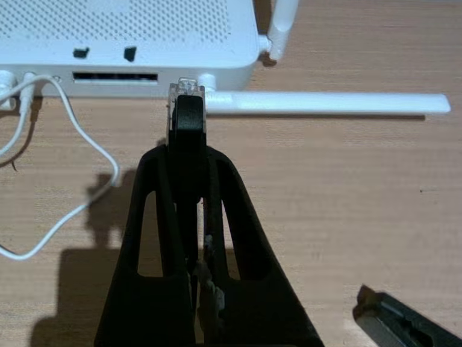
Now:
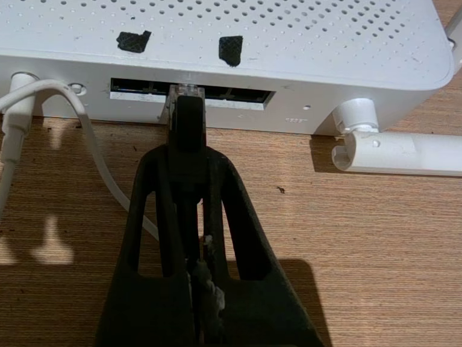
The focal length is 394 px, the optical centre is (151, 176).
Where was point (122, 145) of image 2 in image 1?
[85, 108]
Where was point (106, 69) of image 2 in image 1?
[69, 68]
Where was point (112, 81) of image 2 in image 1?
[74, 74]
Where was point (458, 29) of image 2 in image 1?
[270, 33]
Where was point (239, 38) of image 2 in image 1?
[135, 48]
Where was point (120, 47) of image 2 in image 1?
[74, 56]
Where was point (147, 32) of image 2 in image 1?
[88, 48]
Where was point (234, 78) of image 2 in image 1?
[134, 68]
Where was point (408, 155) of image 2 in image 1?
[227, 101]
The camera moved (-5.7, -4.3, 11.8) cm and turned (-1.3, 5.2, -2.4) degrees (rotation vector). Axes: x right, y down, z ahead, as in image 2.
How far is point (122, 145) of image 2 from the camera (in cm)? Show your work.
In image 1: (85, 108)
Lens distortion: small
With the camera's turn undone = (85, 108) rotated by (1.3, -5.2, 2.4) degrees = (50, 94)
Parallax in x = 50 − 122 = -72 px
Pixels from centre = 50 − 151 = -101 px
Depth = (focal length × move right − pixels from centre × move ahead) ÷ parallax = (394 × (-5.7) − (-101) × 11.8) ÷ (-72) = (-2245.8 − (-1191.8)) ÷ (-72) = -1054 ÷ (-72) = 14.6 cm
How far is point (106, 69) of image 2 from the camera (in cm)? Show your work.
In image 1: (69, 68)
Lens distortion: small
With the camera's turn undone = (69, 68) rotated by (1.3, -5.2, 2.4) degrees = (35, 51)
Parallax in x = 35 − 106 = -71 px
Pixels from centre = 35 − 151 = -116 px
Depth = (focal length × move right − pixels from centre × move ahead) ÷ parallax = (394 × (-5.7) − (-116) × 11.8) ÷ (-71) = (-2245.8 − (-1368.8)) ÷ (-71) = -877 ÷ (-71) = 12.4 cm
